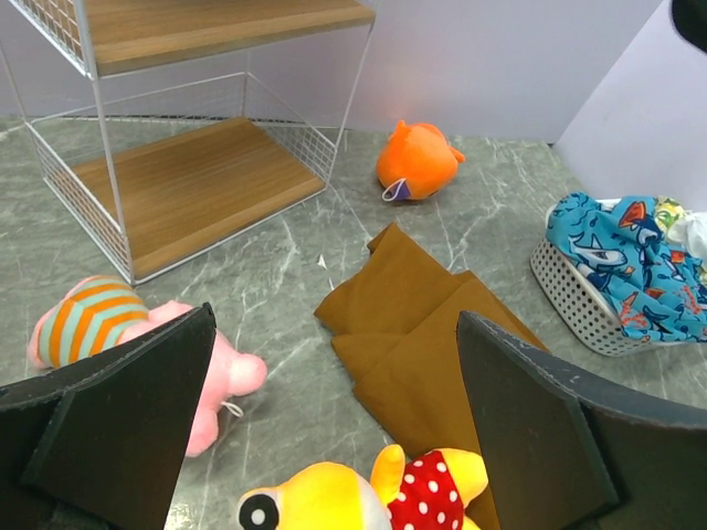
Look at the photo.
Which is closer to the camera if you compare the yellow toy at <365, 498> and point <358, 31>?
yellow toy at <365, 498>
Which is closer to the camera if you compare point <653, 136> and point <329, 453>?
point <329, 453>
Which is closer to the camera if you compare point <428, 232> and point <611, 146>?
point <428, 232>
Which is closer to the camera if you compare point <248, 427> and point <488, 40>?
point <248, 427>
